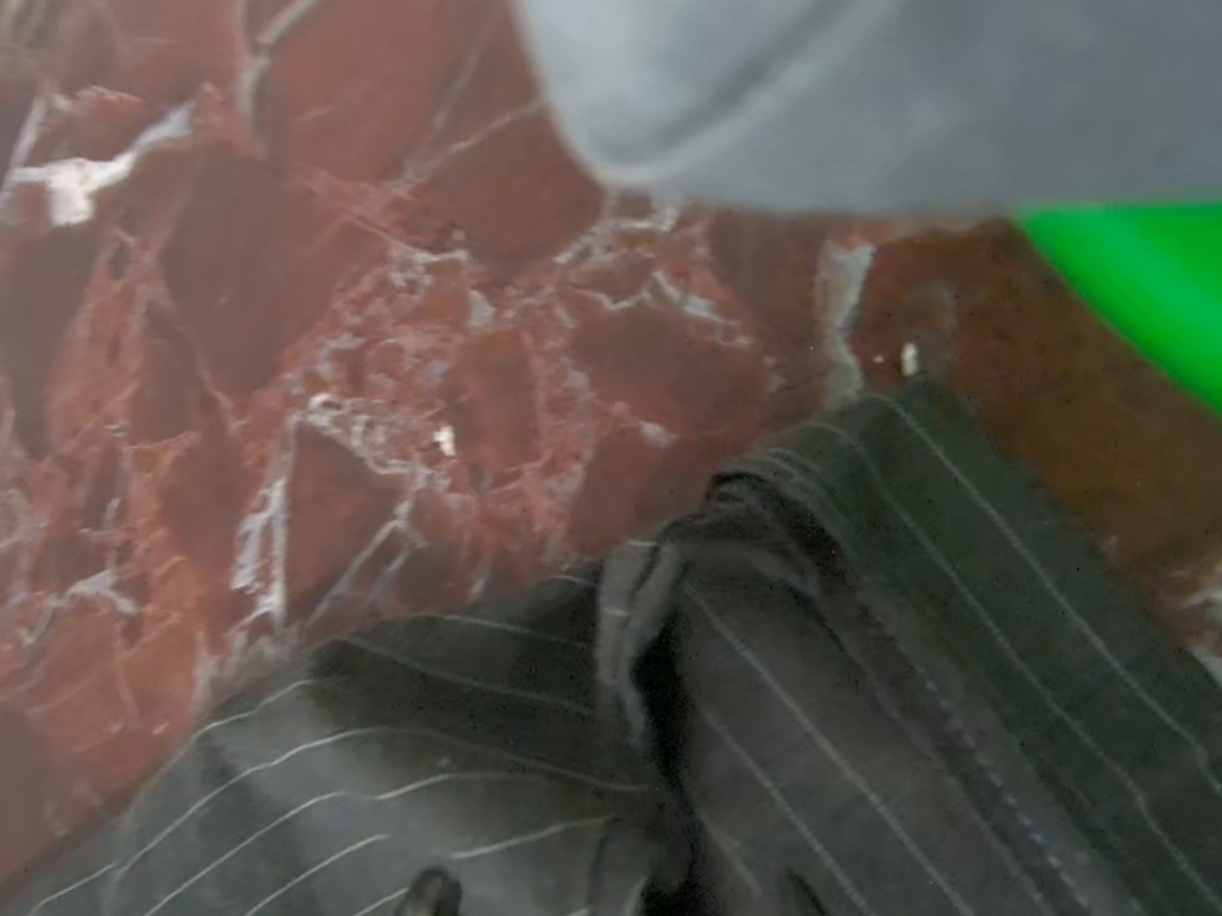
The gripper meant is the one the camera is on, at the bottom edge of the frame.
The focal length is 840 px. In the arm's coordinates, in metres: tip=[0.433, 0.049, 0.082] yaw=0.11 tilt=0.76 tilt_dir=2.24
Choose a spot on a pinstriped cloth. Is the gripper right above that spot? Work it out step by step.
Pinstriped cloth: pixel (830, 775)
Where the gripper would land: (722, 804)
Gap right in the picture ≈ 0.018 m
Gap up in the picture ≈ 0.006 m
Picture right, in the arm's axes = (cos(yaw), sin(yaw)) = (cos(0.11), sin(0.11)) = (0.994, 0.110)
Picture up, in the arm's axes = (-sin(yaw), cos(yaw)) = (-0.110, 0.994)
Move = gap right · picture right + gap up · picture up = 0.018 · (0.994, 0.110) + 0.006 · (-0.110, 0.994) = (0.017, 0.008) m
Goal = tip + move = (0.433, 0.049) + (0.017, 0.008) = (0.450, 0.057) m
Distance to move = √(0.017² + 0.008²) = 0.019 m
Lined up (within 0.02 m)? 0.019 < 0.02, so yes
